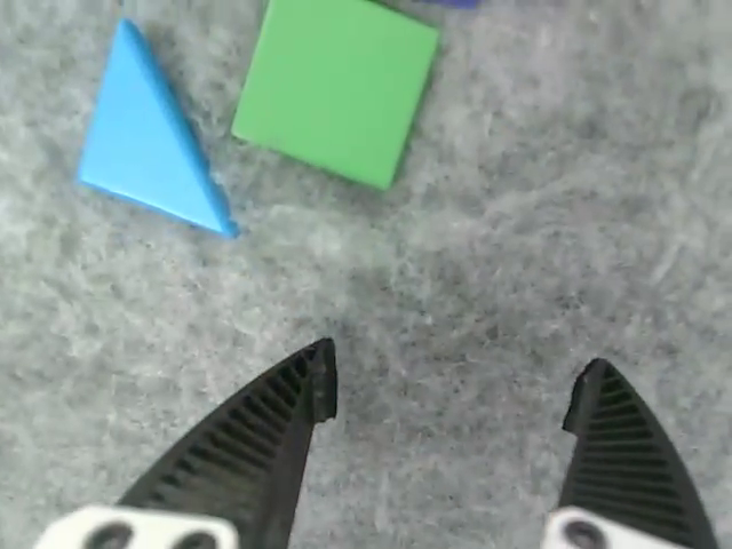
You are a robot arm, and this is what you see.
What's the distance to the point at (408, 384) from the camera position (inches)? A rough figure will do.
Around 5 inches.

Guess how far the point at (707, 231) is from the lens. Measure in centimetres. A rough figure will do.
Around 13 centimetres.

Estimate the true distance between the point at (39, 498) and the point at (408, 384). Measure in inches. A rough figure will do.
About 4 inches, straight-line.

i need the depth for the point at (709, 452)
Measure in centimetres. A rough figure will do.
About 14 centimetres from the camera.

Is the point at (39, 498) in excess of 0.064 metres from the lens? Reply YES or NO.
YES.

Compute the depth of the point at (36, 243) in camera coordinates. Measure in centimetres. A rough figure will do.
12 centimetres from the camera.

